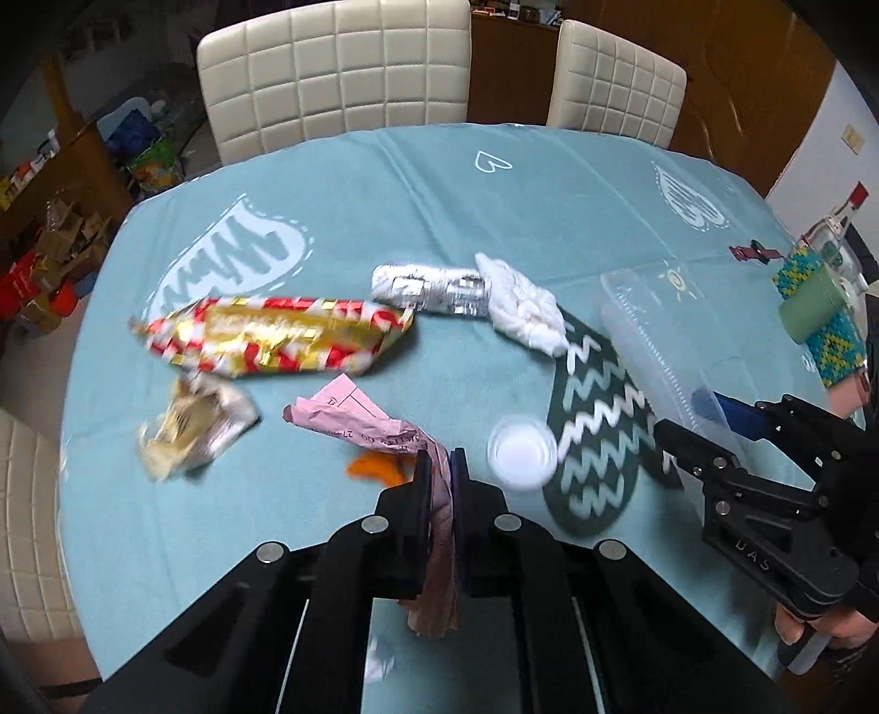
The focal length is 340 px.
Prompt: If a waterline drawn on the image rose steadily from its bottom edge, which of the foil roll at (429, 289) or the white lid at (521, 452) would it reach last?
Response: the foil roll

Prompt: For someone opposite the camera, to bring the crumpled gold wrapper at (193, 434) closer to the foil roll at (429, 289), should I say move it to your right or left?
Response: left

Prompt: Quick one: tapping the crumpled gold wrapper at (193, 434) to move it farther from the white tissue wad at (525, 308). left or right side, as seen in the image?
Response: right

Prompt: To slide the white tissue wad at (525, 308) toward the crumpled pink paper slip at (363, 420), which way do I push it, right or left, from the camera's view?
Response: left

